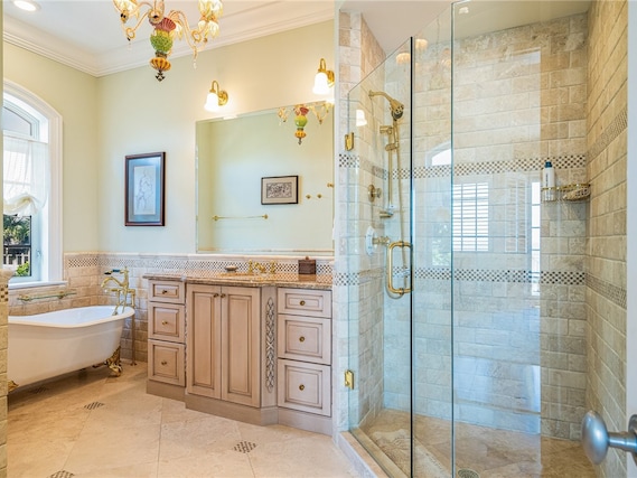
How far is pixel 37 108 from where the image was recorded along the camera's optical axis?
11.3 ft

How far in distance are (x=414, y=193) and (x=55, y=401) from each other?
3.16 metres

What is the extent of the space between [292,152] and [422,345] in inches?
71.7

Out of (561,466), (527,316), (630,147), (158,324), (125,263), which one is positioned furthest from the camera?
(125,263)

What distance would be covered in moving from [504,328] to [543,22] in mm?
1976

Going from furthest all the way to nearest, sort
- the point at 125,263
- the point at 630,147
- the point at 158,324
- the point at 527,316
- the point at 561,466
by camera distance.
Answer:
the point at 125,263 > the point at 158,324 > the point at 527,316 > the point at 561,466 > the point at 630,147

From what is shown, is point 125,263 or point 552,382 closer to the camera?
point 552,382

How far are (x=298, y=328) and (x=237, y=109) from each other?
2035mm

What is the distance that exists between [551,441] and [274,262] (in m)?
2.25

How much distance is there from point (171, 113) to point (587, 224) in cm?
353

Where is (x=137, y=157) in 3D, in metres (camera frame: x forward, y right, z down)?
(3.73, -1.85, -0.83)

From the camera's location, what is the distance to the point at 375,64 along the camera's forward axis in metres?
2.66

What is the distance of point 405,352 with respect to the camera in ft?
7.99

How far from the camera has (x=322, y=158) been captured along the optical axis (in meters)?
2.98

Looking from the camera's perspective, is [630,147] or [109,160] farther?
[109,160]

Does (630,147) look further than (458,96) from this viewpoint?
No

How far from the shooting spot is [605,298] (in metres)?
1.85

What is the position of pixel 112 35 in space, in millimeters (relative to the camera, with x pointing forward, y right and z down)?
(3451, -1947, -1924)

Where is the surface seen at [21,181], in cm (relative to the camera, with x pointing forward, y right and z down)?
(342, -279, -54)

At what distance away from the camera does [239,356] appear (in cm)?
259

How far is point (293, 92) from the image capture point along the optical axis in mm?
3074

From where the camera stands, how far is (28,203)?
11.3 feet

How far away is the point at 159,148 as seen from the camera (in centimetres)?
365
